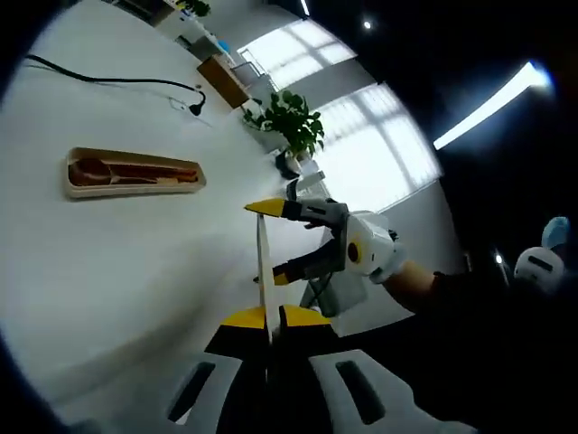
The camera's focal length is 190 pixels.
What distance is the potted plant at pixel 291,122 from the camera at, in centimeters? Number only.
93.5
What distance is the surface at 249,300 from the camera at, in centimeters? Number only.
31.0
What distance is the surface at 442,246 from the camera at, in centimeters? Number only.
190.6
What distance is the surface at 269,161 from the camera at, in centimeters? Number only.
94.4
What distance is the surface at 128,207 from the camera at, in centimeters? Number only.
17.4
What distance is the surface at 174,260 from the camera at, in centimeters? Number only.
21.1
